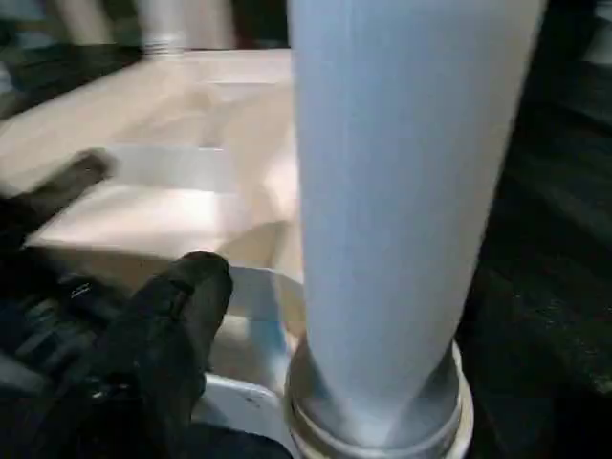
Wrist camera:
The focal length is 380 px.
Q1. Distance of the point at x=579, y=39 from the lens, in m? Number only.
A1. 0.544

